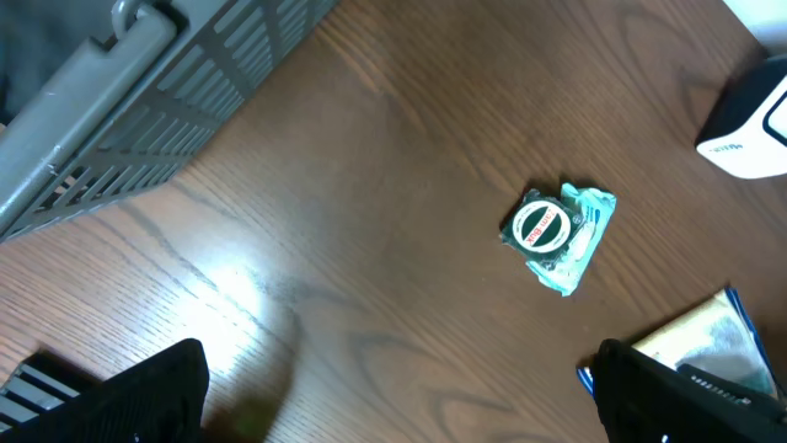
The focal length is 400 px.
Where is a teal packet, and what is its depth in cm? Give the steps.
Location: (553, 229)
Opposite edges: (533, 271), (575, 187)
Span in pixels = sqrt((575 - 533)^2 + (271 - 187)^2) = 94 px
True span: about 10.3 cm
Depth = focal length * true span / span in pixels = 400 * 10.3 / 94 = 43.8 cm
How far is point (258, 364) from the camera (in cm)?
40.3
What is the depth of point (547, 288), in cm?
45.8
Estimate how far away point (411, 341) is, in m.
0.432
